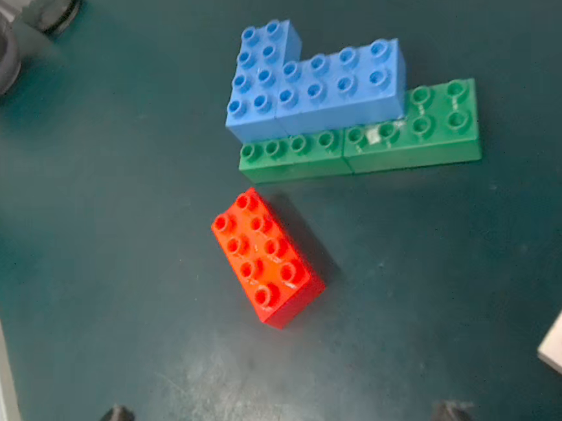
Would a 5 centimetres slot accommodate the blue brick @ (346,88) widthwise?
yes

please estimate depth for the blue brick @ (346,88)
About 22.1 centimetres from the camera.

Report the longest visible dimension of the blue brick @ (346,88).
I'd put the blue brick @ (346,88) at 6.7 centimetres.

